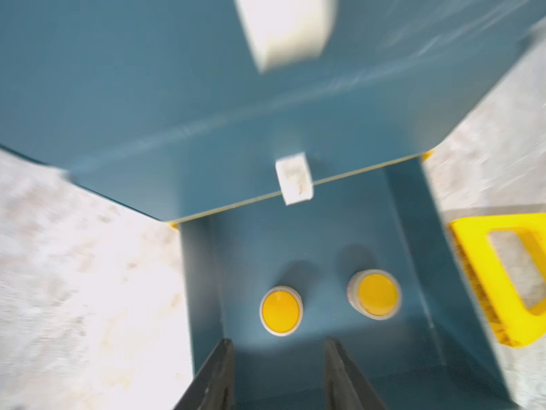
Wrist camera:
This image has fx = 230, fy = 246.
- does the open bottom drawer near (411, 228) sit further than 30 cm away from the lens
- No
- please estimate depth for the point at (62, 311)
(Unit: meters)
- About 0.246 m from the camera.
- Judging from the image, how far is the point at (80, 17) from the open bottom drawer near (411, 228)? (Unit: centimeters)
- Around 21.9 cm.
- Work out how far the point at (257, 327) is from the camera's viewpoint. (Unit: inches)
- Around 8.1 in.
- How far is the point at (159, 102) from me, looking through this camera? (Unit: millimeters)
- Around 70 mm.
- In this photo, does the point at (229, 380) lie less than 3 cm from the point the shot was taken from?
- No
